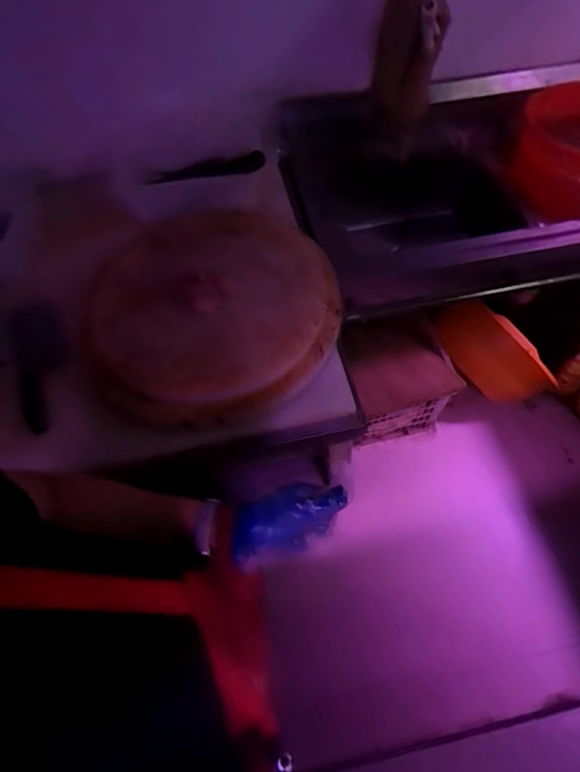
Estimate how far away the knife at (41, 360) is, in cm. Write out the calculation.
Edges: (24, 304), (47, 430)
True size parallel to the image plane ≈ 22.3 cm
Size in pixels = √((47 − 24)² + (430 − 304)²) = 128 px
Focal length ≈ 430 px
Distance from the camera = focal length × true size / size in pixels = 430 × 22.3 / 128 = 74.9 cm
